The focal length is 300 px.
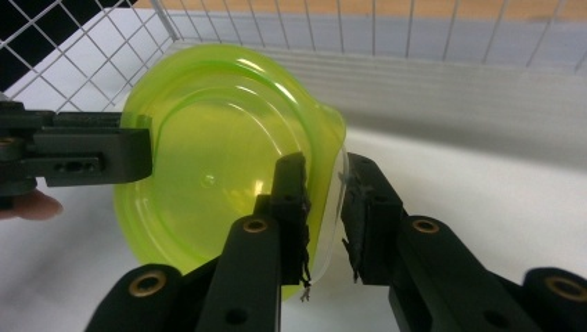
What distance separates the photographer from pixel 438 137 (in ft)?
0.601

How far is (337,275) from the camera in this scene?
165 mm

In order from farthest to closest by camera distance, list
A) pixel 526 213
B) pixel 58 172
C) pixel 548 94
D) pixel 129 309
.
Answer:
pixel 548 94, pixel 526 213, pixel 58 172, pixel 129 309

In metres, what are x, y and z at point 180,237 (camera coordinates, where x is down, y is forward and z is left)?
(0.031, 0.131, 0.049)

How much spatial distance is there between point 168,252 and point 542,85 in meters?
0.236

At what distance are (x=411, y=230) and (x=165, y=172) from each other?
0.105 metres

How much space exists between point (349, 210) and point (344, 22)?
24.8 cm

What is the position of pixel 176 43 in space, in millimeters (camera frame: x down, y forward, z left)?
(-129, 317, 123)

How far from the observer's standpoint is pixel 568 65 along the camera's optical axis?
19.2cm

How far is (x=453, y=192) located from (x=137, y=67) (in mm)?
325

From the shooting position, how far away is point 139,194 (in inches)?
5.09

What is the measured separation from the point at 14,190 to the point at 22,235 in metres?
0.159

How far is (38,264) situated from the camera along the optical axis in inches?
8.40

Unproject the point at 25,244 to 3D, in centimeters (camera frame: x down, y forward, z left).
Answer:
(6.0, 22.6, 20.3)

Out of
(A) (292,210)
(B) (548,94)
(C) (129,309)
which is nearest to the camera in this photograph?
(C) (129,309)

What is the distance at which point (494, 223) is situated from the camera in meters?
0.149

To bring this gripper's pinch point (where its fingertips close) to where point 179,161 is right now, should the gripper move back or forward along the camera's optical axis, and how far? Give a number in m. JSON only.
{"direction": "forward", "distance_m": 0.020}

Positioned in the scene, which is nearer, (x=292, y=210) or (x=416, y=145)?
(x=292, y=210)

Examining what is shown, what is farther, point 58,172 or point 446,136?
point 446,136

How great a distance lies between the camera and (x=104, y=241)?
0.698ft

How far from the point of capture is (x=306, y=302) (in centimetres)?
16.2

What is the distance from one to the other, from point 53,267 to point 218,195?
172 mm

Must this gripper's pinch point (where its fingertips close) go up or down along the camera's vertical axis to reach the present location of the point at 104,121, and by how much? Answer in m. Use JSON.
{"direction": "up", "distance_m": 0.025}

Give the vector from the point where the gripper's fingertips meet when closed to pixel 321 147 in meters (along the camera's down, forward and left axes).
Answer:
(-0.013, -0.011, -0.001)

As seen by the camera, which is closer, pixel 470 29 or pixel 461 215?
pixel 461 215

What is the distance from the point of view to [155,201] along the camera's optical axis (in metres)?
0.132

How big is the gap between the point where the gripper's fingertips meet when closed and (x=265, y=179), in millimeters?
20
